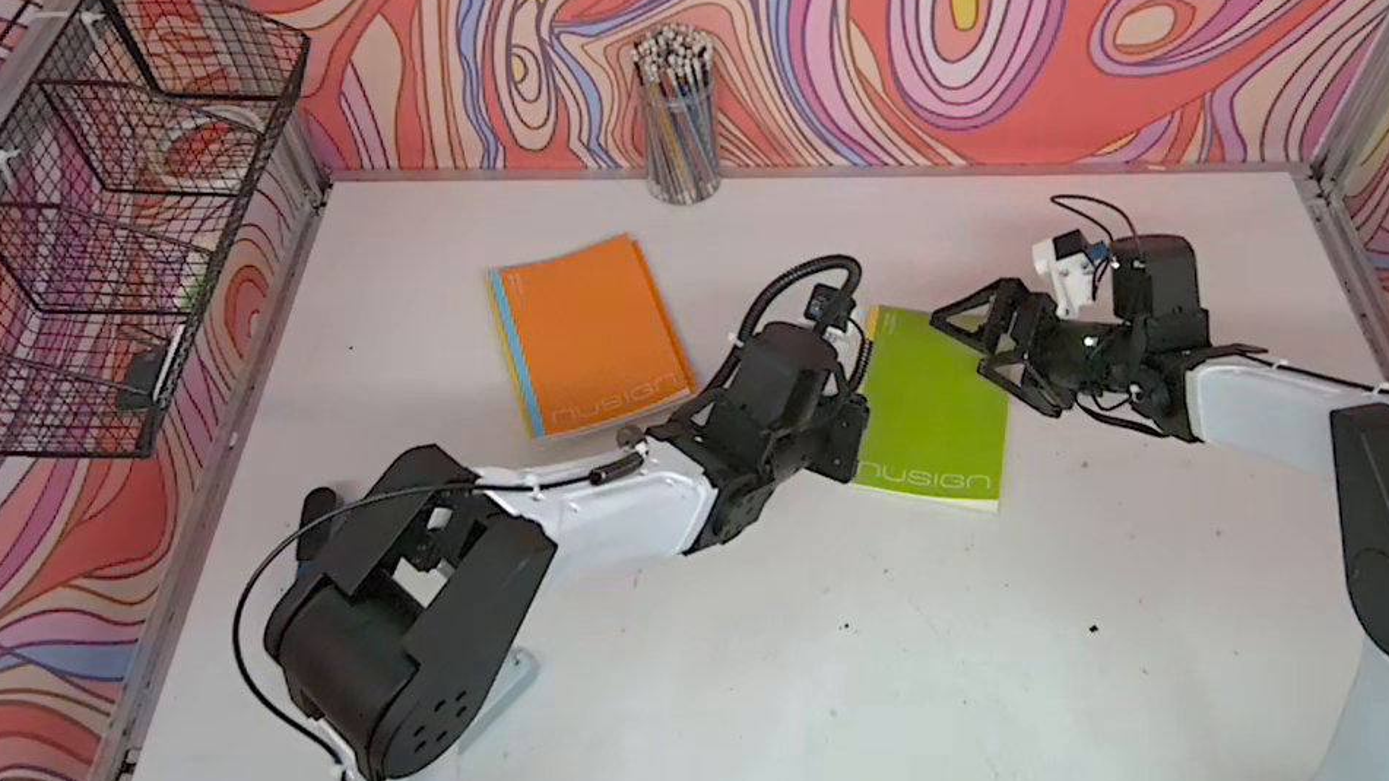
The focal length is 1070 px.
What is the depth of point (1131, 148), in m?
1.24
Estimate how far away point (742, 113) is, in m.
1.21
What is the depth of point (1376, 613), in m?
0.54
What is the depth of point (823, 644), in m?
0.89
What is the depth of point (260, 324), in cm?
114.3
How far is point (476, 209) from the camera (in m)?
1.24
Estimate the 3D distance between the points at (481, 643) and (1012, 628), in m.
0.55
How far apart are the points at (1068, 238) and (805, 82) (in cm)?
37.5
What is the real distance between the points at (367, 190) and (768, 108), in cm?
47.8
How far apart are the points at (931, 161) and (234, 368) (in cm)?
78.9
